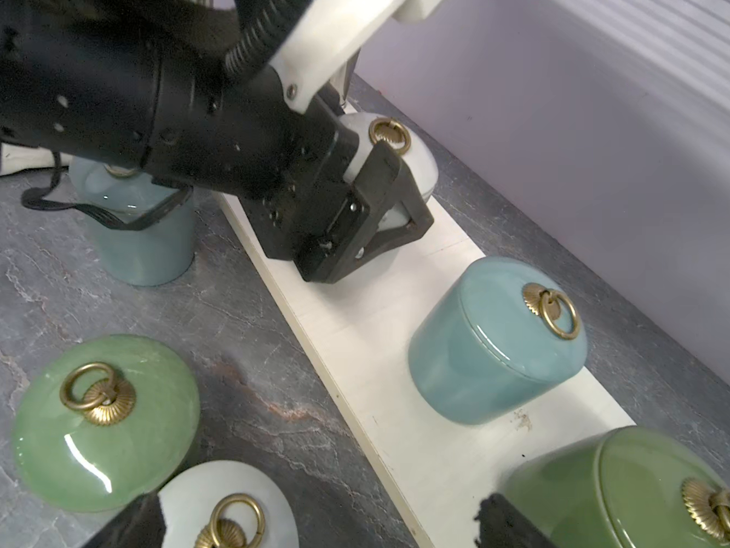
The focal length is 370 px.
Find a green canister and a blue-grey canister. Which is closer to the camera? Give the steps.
Green canister: at (106, 424), depth ~ 16.4 cm
Blue-grey canister: at (496, 347), depth ~ 18.5 cm
Depths: 16.4 < 18.5
Closer: green canister
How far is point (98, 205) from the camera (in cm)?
23.0
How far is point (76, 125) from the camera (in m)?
0.119
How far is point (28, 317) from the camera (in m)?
0.273
